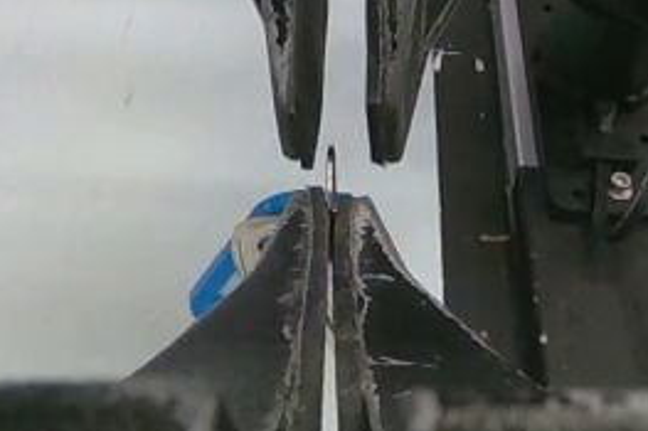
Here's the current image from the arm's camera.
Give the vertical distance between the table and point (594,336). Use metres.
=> 0.000 meters.
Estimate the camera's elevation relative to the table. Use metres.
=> 0.370 meters.
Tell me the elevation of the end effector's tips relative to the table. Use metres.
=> 0.251 meters.
